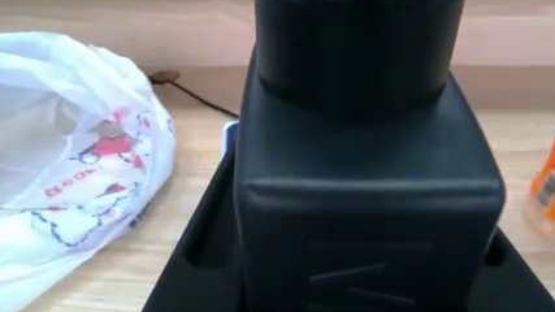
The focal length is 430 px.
Find the depth of the spot at [92, 60]. I need it in inches.
~19.5 inches.
does the spot at [225, 113] sit further than 30 inches away from the lens
No.
Estimate the distance between the camera and the spot at [443, 40]. I need it in inches.
~2.5 inches.
Guess how far the spot at [286, 138] is from the lens. I need it in inches.
~2.5 inches.
Is it the spot at [281, 95] or the spot at [189, 187] that's closer to the camera?
The spot at [281, 95].
